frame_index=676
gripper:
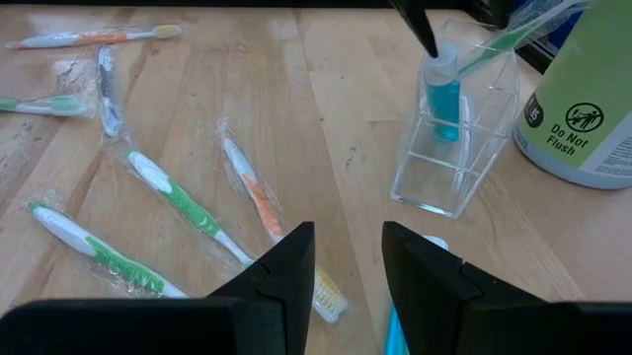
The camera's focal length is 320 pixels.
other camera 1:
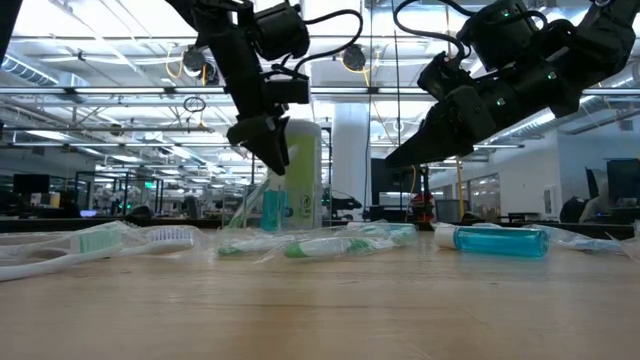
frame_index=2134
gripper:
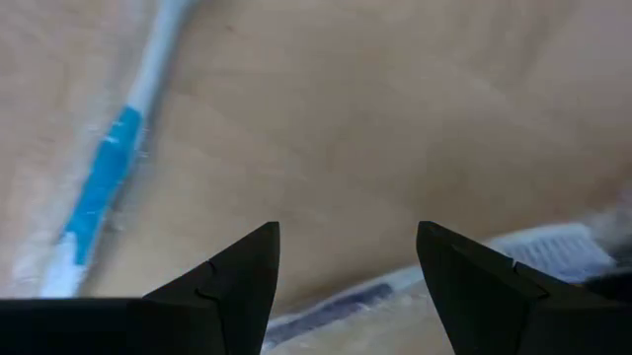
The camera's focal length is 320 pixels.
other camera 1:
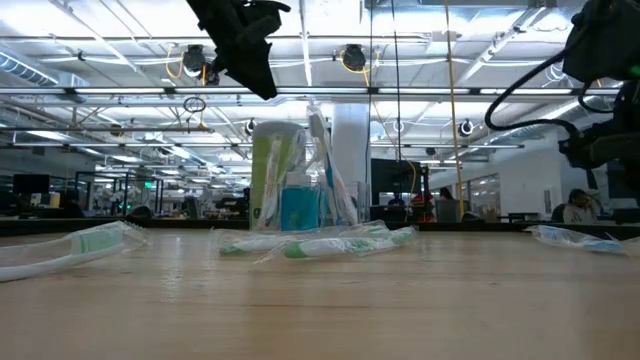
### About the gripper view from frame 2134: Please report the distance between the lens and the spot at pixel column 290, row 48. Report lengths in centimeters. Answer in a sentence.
The spot at pixel column 290, row 48 is at a depth of 10.0 centimeters.

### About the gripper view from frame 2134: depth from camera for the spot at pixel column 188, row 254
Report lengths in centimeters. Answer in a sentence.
The picture puts the spot at pixel column 188, row 254 at a depth of 12.6 centimeters.

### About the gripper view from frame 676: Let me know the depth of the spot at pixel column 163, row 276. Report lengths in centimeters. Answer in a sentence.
Relative to the camera, the spot at pixel column 163, row 276 sits at a depth of 19.1 centimeters.

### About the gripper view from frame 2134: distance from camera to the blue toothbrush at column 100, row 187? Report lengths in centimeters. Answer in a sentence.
The estimated depth of the blue toothbrush at column 100, row 187 from the camera is 11.6 centimeters.

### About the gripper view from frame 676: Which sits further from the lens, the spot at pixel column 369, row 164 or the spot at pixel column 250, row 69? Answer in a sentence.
Of the pair the spot at pixel column 250, row 69 and the spot at pixel column 369, row 164, the one farther out is the spot at pixel column 250, row 69.

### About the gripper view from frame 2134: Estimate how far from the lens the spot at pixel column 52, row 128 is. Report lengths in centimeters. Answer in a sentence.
Relative to the camera, the spot at pixel column 52, row 128 sits at a depth of 11.2 centimeters.

